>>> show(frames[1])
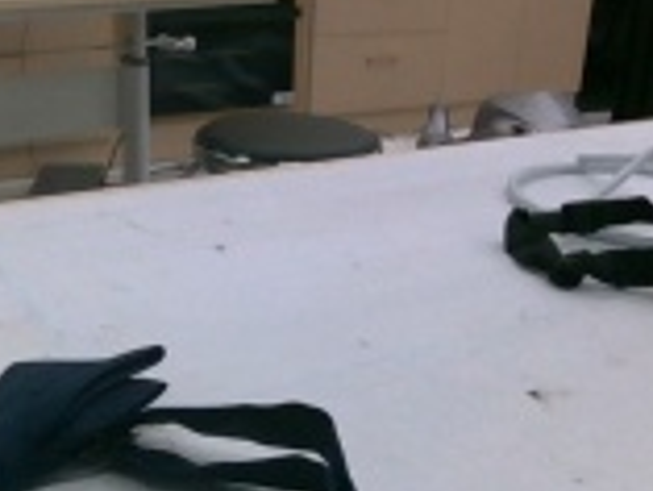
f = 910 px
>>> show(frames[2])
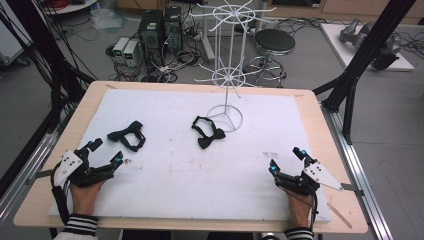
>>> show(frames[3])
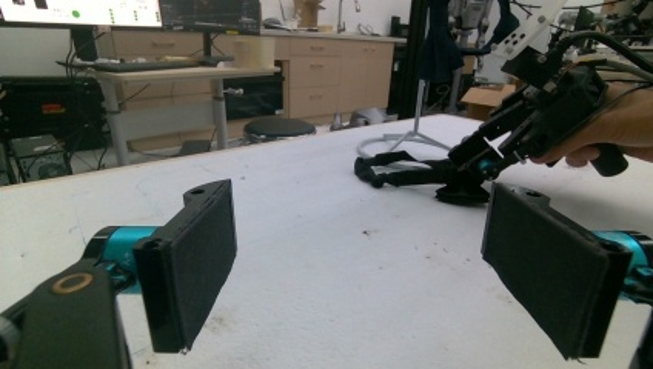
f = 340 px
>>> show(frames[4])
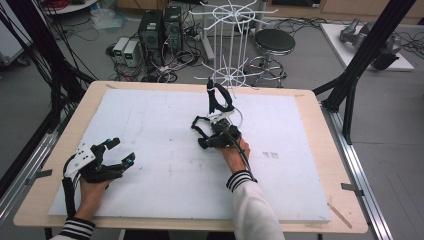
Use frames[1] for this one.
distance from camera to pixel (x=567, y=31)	11.7 feet
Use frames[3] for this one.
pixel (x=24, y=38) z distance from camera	7.2 feet
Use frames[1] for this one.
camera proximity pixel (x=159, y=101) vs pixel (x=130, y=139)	Pixel (x=130, y=139)
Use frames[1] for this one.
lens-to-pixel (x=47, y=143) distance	8.4 feet
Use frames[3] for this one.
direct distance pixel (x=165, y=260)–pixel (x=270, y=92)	9.7 feet
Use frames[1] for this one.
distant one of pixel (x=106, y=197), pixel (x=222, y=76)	Pixel (x=222, y=76)
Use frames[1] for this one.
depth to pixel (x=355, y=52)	10.3 feet
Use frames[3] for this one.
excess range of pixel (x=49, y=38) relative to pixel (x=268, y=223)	6.5 feet
